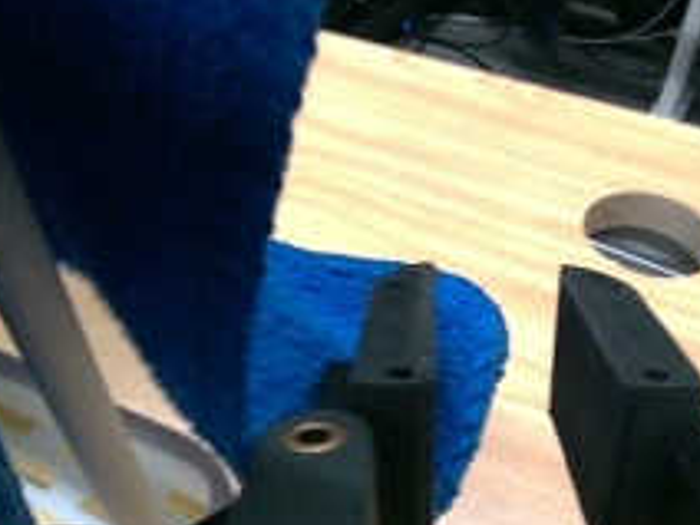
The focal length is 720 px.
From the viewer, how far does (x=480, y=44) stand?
174.4 cm

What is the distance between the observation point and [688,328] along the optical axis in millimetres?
222

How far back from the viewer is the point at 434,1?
178.2 centimetres

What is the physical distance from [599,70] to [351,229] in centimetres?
156.4

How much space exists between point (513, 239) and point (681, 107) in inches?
55.70

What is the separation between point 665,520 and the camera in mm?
76

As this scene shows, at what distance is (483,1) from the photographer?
1.904 metres

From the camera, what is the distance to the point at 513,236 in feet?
0.851

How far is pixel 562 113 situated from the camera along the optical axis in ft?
1.050

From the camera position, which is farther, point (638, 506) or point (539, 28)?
point (539, 28)

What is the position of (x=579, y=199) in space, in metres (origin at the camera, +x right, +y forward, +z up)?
(0.090, 0.275, 0.025)

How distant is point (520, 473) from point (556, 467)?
0.010 metres

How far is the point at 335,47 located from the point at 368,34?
1.281m

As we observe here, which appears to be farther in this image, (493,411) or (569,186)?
(569,186)

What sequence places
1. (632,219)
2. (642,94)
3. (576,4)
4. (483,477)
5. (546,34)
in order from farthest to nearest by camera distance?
(576,4)
(642,94)
(546,34)
(632,219)
(483,477)

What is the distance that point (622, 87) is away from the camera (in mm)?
1589

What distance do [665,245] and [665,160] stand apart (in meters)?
0.057

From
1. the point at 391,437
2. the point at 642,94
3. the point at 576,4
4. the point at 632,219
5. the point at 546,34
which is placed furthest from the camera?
the point at 576,4

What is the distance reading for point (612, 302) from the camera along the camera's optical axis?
0.094 meters

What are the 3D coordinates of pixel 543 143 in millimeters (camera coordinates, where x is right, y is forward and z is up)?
(83, 303, 51)

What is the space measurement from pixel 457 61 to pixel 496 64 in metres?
0.093

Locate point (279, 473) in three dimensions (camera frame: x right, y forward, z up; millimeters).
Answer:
(-6, 66, -19)

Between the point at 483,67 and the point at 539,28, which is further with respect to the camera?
the point at 483,67
